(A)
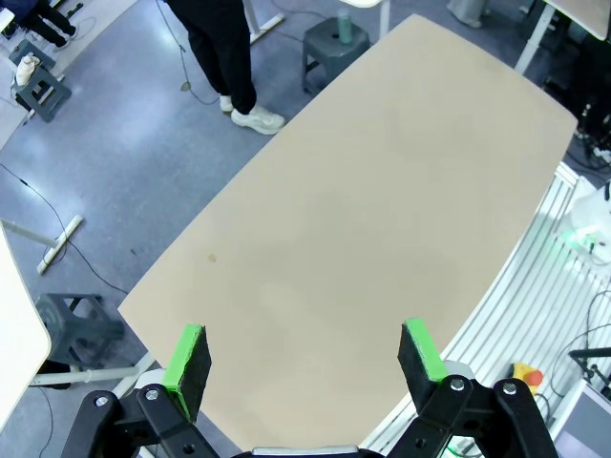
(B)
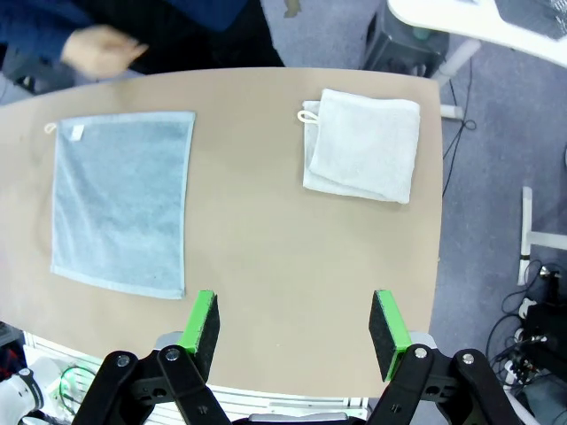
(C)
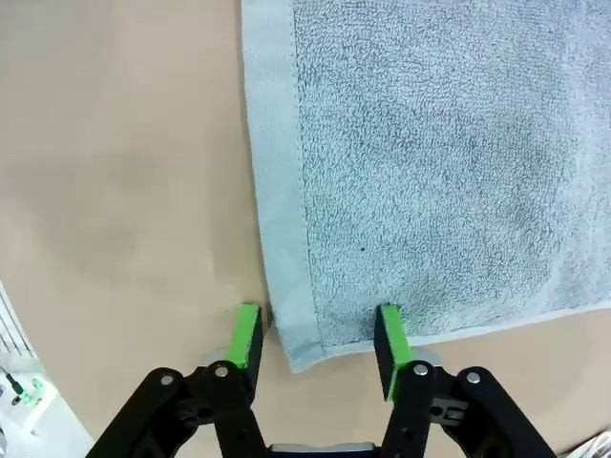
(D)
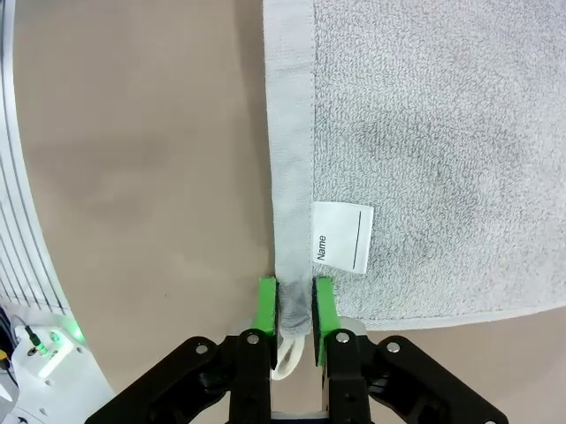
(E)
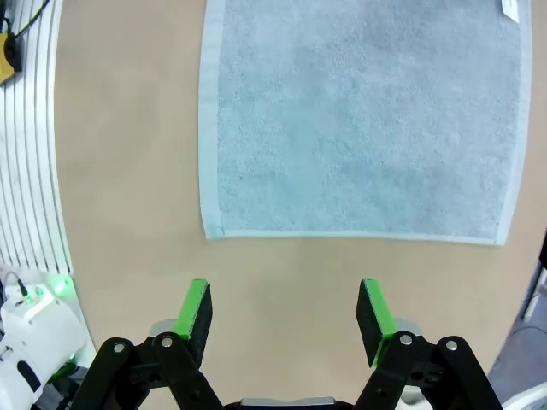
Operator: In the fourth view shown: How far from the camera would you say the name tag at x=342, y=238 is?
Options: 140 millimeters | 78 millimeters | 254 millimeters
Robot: 140 millimeters
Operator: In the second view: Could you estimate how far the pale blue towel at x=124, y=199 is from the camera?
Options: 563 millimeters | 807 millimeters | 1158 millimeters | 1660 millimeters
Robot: 563 millimeters
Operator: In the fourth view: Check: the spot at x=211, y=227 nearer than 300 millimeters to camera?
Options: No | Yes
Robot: Yes
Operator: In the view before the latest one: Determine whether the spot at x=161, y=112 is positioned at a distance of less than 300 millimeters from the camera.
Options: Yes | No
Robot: Yes
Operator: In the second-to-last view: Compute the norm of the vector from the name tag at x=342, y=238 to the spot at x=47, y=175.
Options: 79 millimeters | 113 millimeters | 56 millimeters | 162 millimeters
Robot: 162 millimeters
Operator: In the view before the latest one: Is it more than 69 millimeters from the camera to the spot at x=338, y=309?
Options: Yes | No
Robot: Yes
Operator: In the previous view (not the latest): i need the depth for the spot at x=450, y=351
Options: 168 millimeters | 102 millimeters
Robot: 168 millimeters
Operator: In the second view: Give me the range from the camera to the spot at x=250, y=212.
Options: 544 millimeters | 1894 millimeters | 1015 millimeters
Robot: 544 millimeters
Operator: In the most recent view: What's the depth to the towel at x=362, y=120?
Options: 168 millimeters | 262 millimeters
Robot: 262 millimeters
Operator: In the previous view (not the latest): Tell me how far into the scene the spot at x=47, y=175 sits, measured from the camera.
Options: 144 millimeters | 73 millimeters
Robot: 144 millimeters
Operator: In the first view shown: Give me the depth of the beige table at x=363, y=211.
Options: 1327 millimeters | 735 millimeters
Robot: 735 millimeters
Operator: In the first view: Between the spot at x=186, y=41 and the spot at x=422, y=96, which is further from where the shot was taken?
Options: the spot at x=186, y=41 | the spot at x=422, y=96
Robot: the spot at x=186, y=41
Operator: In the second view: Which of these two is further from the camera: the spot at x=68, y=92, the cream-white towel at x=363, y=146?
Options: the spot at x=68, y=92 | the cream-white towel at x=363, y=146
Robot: the spot at x=68, y=92
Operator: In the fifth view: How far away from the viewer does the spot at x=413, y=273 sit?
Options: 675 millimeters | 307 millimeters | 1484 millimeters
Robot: 307 millimeters
